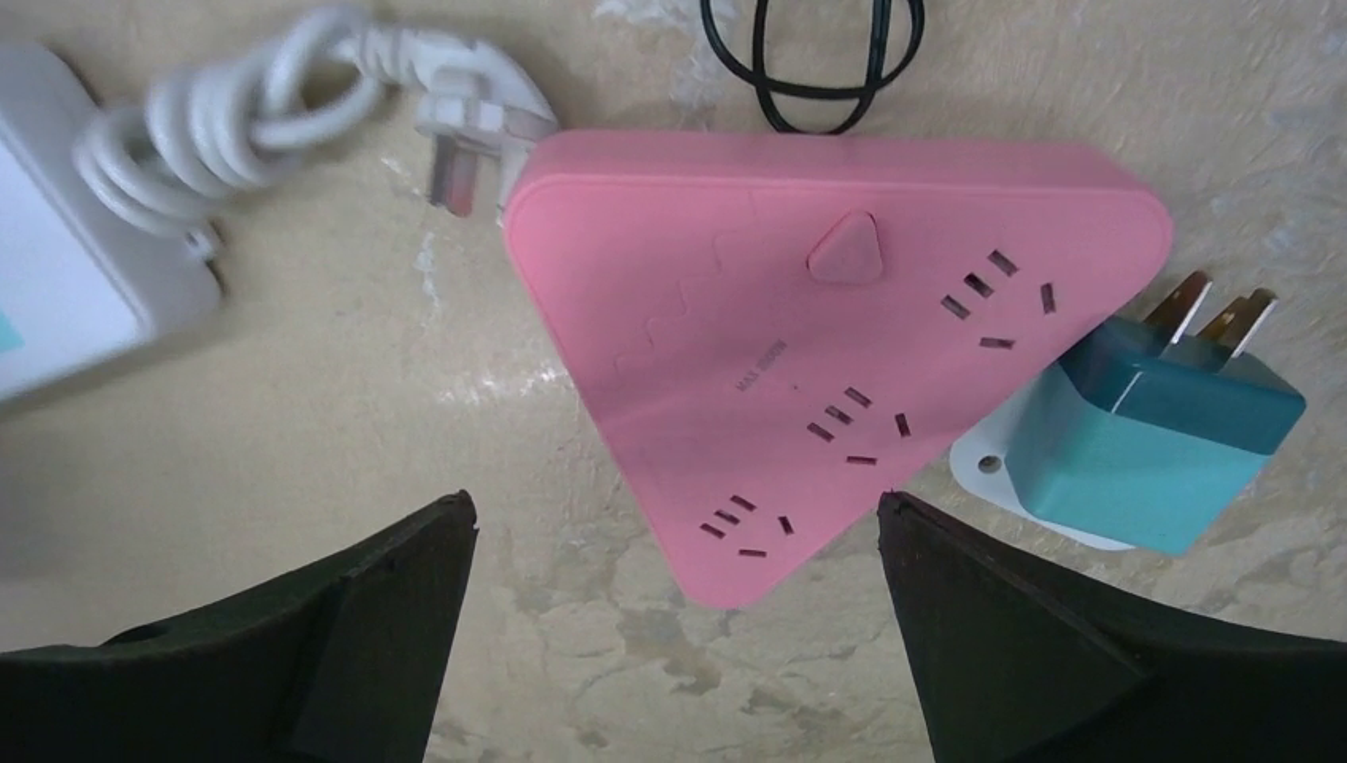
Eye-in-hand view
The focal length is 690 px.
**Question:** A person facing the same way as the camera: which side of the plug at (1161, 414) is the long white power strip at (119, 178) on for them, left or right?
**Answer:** Left

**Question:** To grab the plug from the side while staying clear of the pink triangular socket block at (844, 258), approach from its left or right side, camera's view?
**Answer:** Right

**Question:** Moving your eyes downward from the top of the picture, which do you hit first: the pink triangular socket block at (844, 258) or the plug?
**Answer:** The pink triangular socket block

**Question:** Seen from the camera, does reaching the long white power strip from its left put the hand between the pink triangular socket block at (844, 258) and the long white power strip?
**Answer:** No

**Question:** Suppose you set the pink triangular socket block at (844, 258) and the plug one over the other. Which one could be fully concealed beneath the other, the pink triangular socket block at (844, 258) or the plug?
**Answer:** The pink triangular socket block

